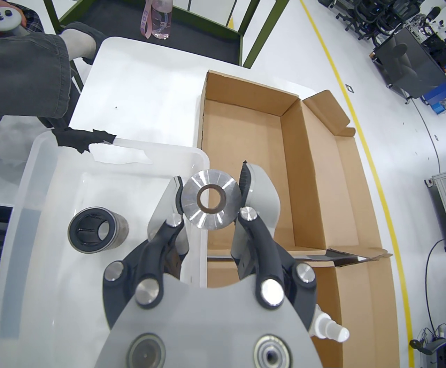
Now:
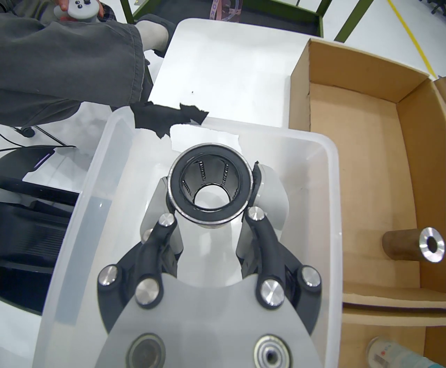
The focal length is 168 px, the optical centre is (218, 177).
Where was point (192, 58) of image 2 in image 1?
[115, 76]
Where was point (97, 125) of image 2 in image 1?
[20, 129]
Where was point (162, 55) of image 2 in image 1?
[90, 63]
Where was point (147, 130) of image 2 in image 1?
[69, 147]
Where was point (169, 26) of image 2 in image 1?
[97, 37]
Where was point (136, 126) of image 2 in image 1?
[59, 145]
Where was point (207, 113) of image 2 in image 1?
[115, 135]
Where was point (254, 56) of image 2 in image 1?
[172, 77]
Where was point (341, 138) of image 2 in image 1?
[237, 145]
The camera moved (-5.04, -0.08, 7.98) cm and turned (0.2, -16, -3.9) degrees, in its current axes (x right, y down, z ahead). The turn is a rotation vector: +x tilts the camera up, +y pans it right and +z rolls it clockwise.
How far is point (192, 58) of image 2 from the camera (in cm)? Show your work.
Same point in image 1: (115, 76)
Lens distortion: too large to triangulate
Depth by eye ≈ 29.8 cm
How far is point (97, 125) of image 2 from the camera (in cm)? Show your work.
Same point in image 1: (20, 129)
Lens distortion: too large to triangulate
Depth by eye ≈ 87.1 cm
